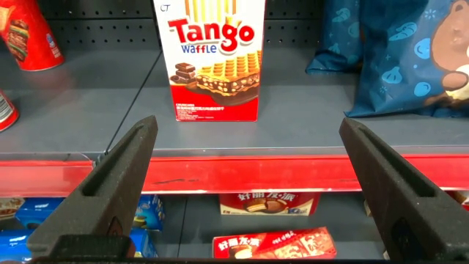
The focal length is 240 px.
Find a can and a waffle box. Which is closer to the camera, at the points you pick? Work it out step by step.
Can: at (25, 29), depth ≈ 38.4 cm
Waffle box: at (210, 28), depth ≈ 23.9 cm
Compare the depths: 23.9 < 38.4
Closer: waffle box
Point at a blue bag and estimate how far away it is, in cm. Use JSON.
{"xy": [339, 52], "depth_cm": 38.4}
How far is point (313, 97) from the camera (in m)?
0.348
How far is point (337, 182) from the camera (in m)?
0.269
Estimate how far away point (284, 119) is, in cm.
30.8
